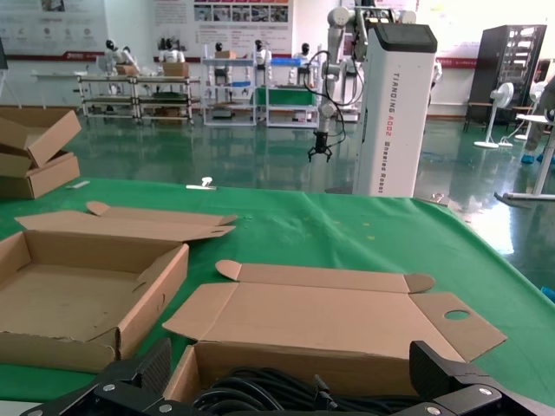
Between pixel (134, 53) and pixel (327, 134), which is nearer the lens?
Answer:
pixel (327, 134)
Between pixel (172, 119) and pixel (485, 235), which is nearer the lens?
Answer:
pixel (485, 235)
I need the actual distance from pixel (141, 19) to pixel (134, 53), not the on-screen one.
Answer:
1.7 ft
How far does the camera sit from pixel (440, 128)?
Answer:
17.3 ft
